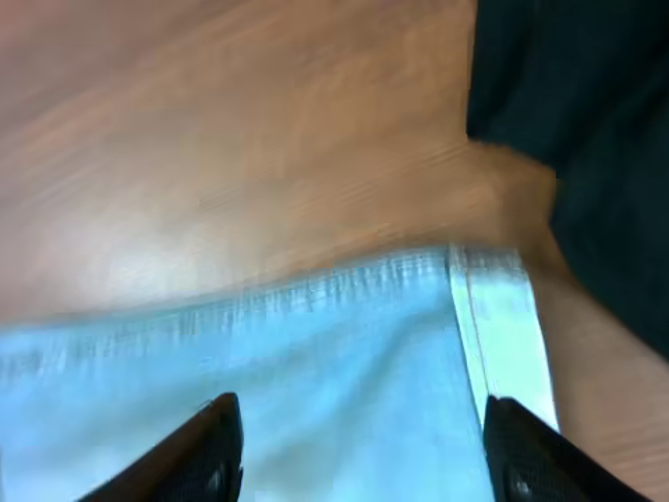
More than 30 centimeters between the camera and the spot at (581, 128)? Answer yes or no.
No
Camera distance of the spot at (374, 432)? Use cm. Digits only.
23.5
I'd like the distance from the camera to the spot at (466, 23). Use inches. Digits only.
8.6
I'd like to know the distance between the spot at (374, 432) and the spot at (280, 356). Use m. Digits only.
0.064
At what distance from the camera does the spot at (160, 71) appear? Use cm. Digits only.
27.1
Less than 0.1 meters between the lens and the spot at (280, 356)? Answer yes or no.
No
